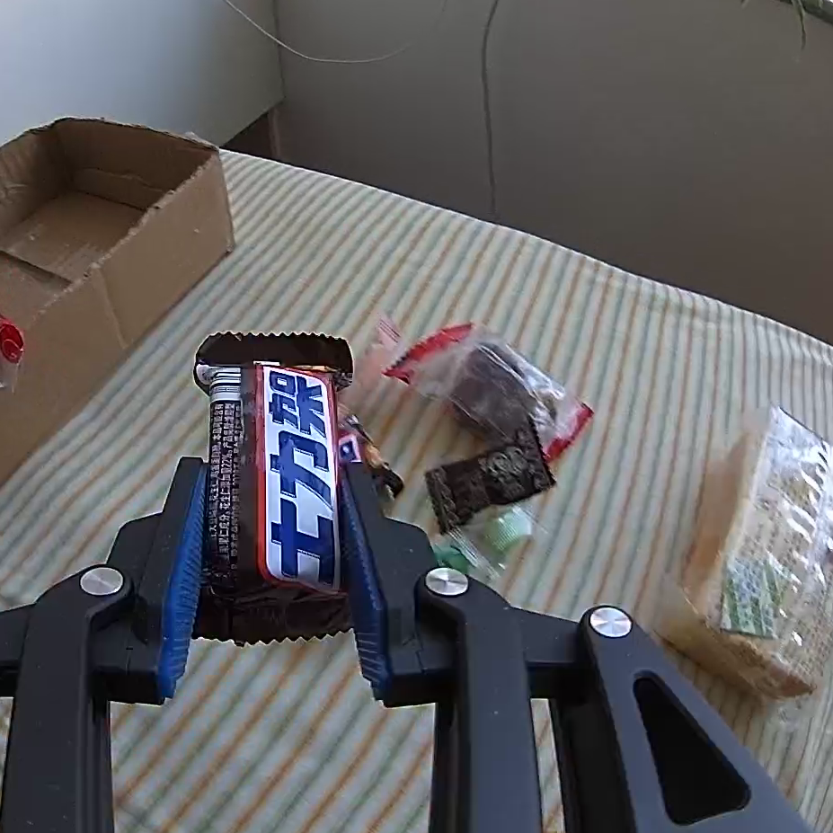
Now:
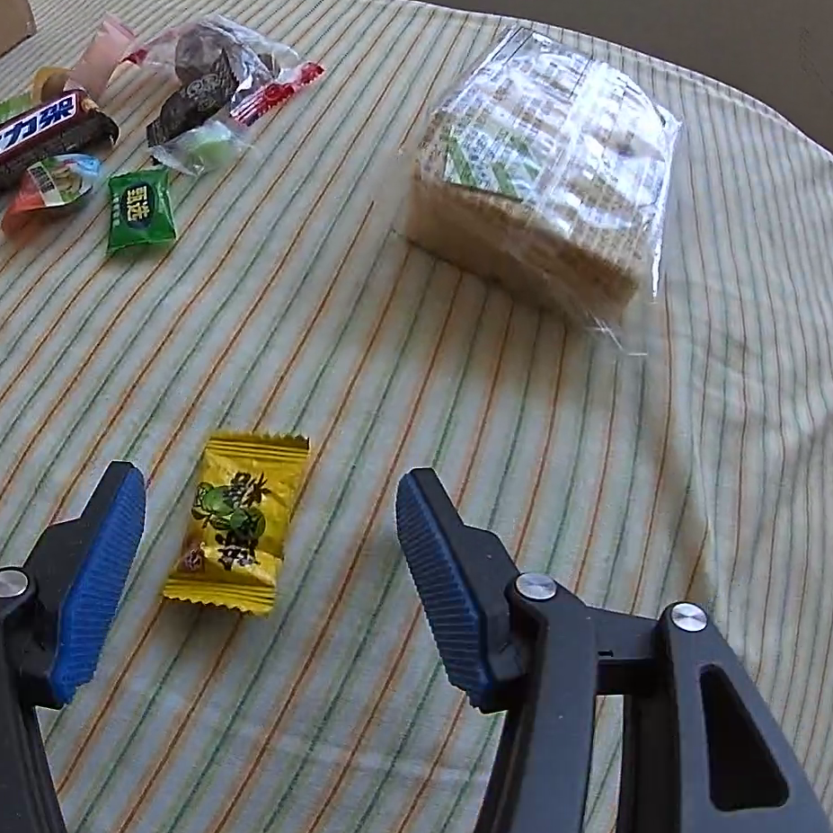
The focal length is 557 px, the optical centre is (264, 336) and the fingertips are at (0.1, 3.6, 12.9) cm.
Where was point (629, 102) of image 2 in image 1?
out of view
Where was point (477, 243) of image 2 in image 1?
[723, 664]
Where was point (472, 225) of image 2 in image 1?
[726, 657]
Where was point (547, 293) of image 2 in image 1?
[754, 693]
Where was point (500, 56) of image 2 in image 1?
[771, 464]
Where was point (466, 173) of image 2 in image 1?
[735, 615]
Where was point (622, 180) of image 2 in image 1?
[828, 601]
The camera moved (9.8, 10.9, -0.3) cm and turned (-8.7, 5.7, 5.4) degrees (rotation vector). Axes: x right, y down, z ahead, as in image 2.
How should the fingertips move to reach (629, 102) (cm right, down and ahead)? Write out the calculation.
In image 1: out of view, so can't triangulate
Depth ~ 15.4 cm
Right of the camera ~ 13.0 cm
Down from the camera ~ -8.3 cm
Offset = (right, down, depth) - fingertips = (13.0, -8.3, 15.4) - (0.1, 3.6, 12.9) = (12.9, -11.9, 2.5) cm
Is that point where the fingertips would close? no
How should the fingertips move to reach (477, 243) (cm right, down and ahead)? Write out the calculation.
In image 1: (723, 664)
Lens distortion: too large to triangulate
Depth ~ 15.5 cm
Right of the camera ~ 6.3 cm
Down from the camera ~ -2.8 cm
Offset = (right, down, depth) - fingertips = (6.3, -2.8, 15.5) - (0.1, 3.6, 12.9) = (6.2, -6.4, 2.6) cm
Is that point where the fingertips would close? no
